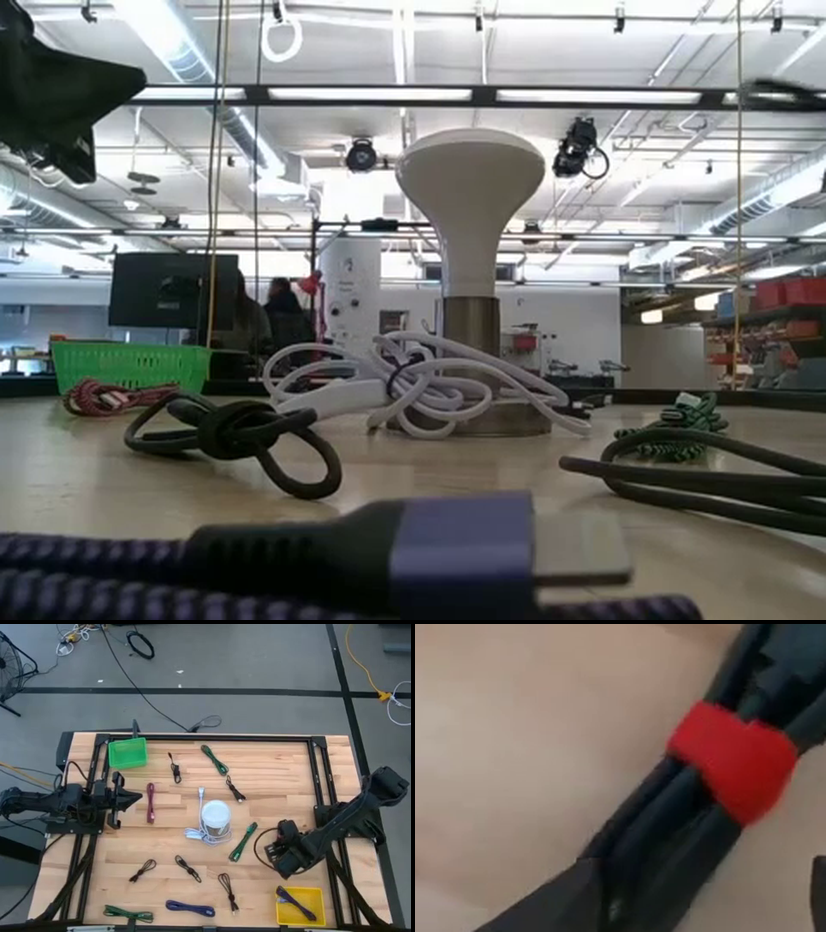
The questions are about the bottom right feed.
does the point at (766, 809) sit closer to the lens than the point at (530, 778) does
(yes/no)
yes

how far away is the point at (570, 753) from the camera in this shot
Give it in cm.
About 13.8 cm.

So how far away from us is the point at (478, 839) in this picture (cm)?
Estimated at 14.1 cm.

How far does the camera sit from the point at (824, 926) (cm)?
Maybe 9.4 cm.

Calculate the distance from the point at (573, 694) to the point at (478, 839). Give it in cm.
Close to 4.7 cm.

